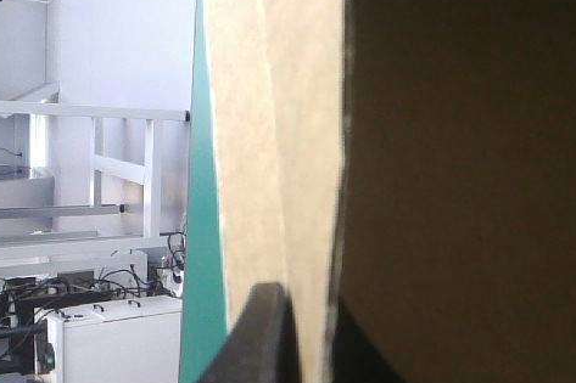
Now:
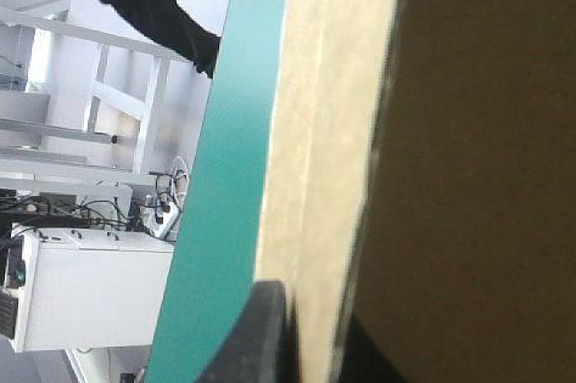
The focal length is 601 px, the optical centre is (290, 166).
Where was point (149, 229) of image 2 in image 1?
[169, 290]
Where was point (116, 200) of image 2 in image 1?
[132, 267]
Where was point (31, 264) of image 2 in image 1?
[57, 345]
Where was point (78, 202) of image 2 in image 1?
[96, 276]
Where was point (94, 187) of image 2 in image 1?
[109, 259]
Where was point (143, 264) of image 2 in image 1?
[169, 325]
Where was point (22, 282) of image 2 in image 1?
[52, 365]
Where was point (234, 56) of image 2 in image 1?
[202, 98]
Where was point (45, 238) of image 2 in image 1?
[68, 318]
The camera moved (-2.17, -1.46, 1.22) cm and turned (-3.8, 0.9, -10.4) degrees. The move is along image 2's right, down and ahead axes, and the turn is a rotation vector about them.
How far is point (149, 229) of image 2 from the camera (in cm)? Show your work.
In image 1: (169, 290)
Lens distortion: small
Without the rotation = (169, 290) rotated by (3.8, -0.9, 10.4) degrees = (144, 225)
Shift in x = 144 − 149 = -5 px, too small to triangulate
Estimated depth ≈ 266.9 cm
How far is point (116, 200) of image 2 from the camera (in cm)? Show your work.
In image 1: (132, 267)
Lens distortion: small
Without the rotation = (132, 267) rotated by (3.8, -0.9, 10.4) degrees = (111, 196)
Shift in x = 111 − 116 = -5 px, too small to triangulate
Estimated depth ≈ 273.9 cm
